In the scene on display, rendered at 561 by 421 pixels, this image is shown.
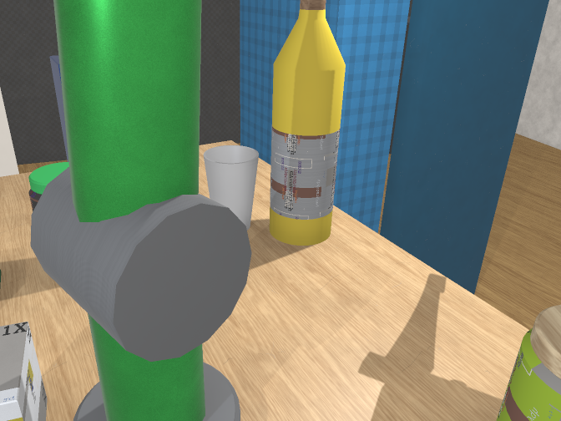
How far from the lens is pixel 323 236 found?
26.54 inches

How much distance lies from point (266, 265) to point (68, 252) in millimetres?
370

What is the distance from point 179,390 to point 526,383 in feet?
0.72

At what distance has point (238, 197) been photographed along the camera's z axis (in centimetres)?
65.7

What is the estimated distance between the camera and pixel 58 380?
1.415 ft

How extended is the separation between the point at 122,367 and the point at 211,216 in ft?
0.39

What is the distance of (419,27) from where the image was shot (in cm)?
133.5

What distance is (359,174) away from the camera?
4.786 feet

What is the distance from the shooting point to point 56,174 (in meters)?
0.53

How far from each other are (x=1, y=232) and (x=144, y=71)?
22.01 inches

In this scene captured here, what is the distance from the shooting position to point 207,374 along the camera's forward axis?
1.314ft

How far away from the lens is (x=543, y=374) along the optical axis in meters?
0.30

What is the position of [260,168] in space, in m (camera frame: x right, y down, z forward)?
(-0.039, -0.080, 0.920)

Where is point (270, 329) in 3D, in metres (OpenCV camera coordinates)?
(-0.011, 0.124, 0.508)

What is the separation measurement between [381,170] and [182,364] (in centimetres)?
126.3

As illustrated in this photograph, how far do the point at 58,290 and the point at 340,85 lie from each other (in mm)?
411

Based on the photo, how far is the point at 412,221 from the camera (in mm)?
1590

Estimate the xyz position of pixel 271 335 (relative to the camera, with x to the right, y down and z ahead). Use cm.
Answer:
(-0.9, 12.8, 50.0)
